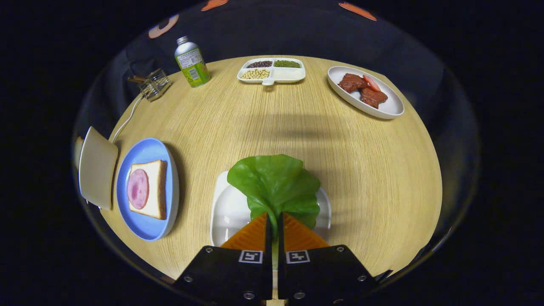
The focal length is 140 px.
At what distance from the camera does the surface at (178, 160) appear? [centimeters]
20.1 centimeters
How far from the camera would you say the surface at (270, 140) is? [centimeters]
21.0 centimeters
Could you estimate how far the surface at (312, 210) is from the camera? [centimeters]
14.2 centimeters
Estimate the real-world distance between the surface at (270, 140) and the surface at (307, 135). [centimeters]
5.8 centimeters
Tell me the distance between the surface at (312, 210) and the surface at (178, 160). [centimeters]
22.8 centimeters
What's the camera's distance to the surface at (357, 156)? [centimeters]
19.3 centimeters
